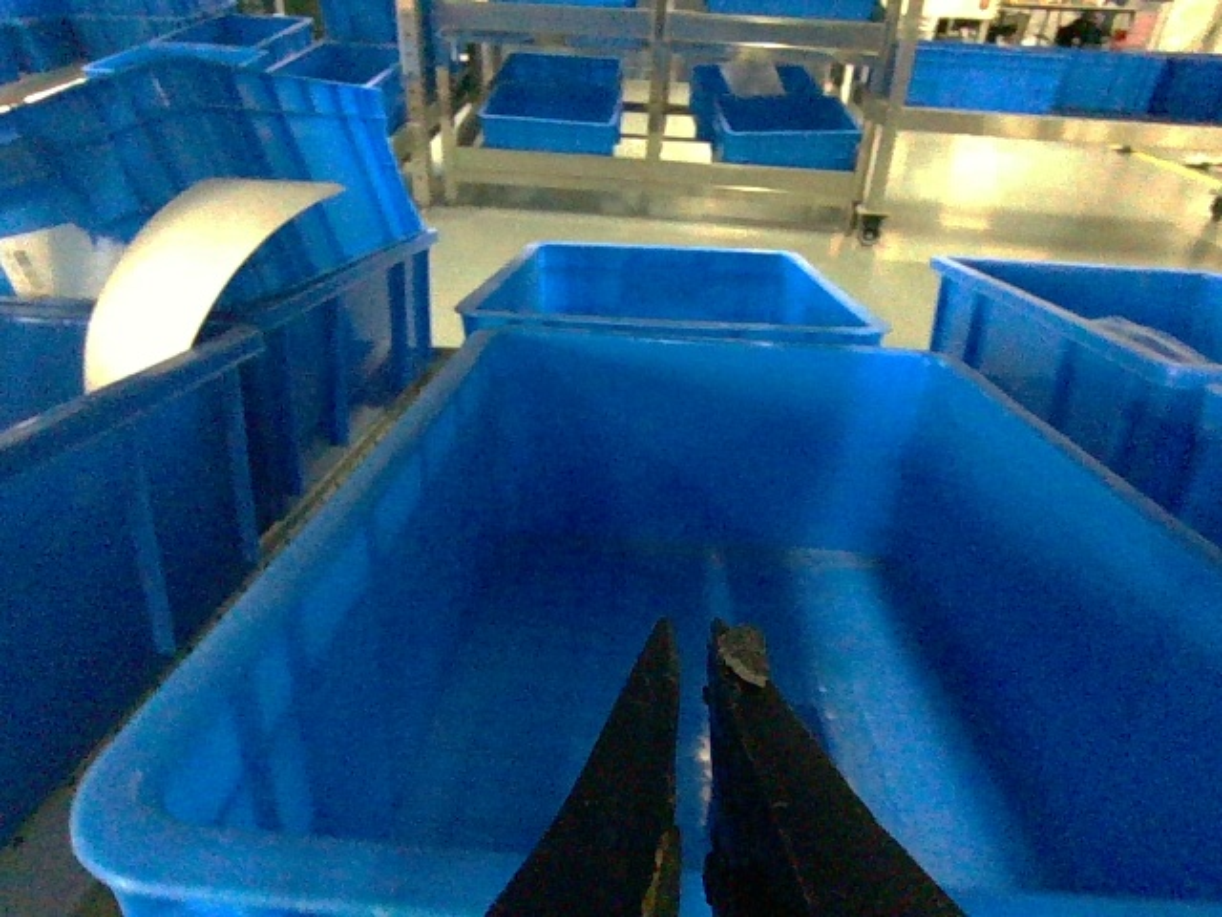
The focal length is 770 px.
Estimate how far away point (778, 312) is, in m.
0.910
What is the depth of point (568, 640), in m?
0.467
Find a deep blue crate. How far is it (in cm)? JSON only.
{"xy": [646, 291], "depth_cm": 93.9}
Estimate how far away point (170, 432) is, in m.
0.416
